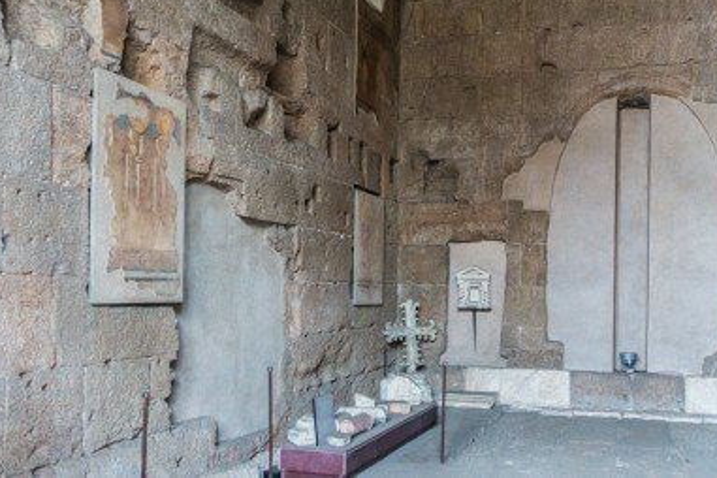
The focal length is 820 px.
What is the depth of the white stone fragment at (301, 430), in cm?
517.2
